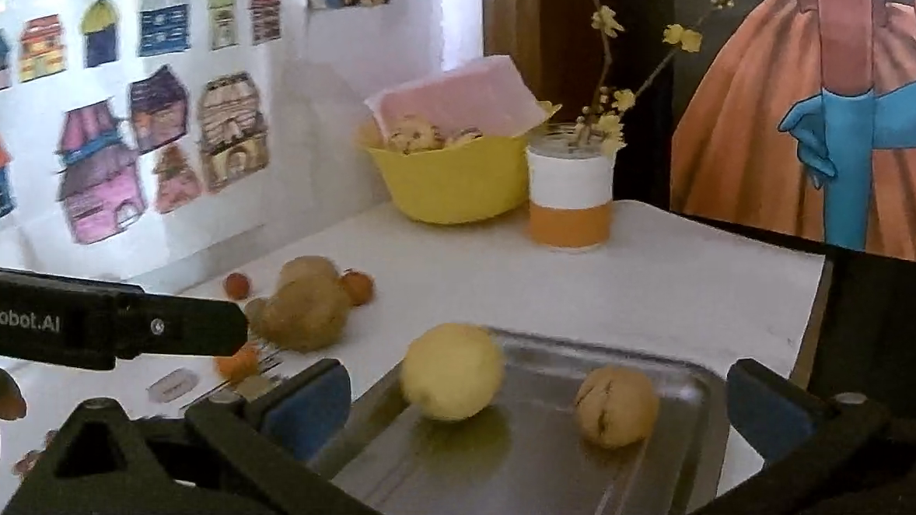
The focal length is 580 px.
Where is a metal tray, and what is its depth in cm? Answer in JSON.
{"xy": [520, 462], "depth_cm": 29.0}
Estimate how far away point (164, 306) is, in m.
0.14
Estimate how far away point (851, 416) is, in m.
0.08
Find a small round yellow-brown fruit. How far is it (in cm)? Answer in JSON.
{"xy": [455, 363], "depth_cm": 31.1}
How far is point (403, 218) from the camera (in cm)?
62.4
